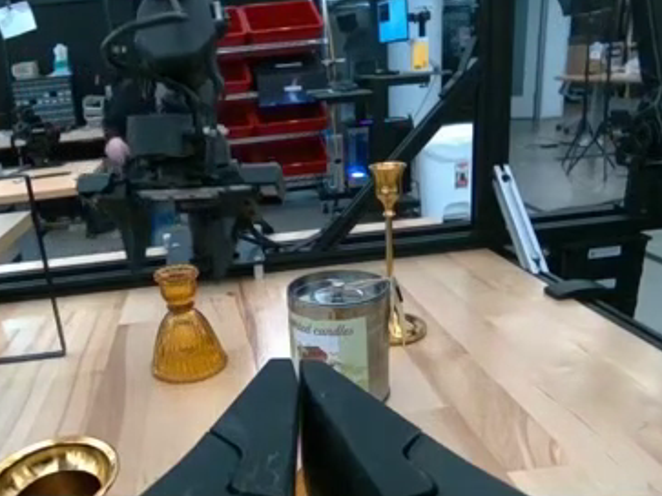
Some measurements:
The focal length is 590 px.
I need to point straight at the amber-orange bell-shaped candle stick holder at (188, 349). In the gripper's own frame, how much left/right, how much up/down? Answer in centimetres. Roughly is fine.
Move the gripper 6 centimeters left and 17 centimeters down.

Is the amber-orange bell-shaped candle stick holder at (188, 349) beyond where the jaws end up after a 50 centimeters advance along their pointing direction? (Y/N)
N

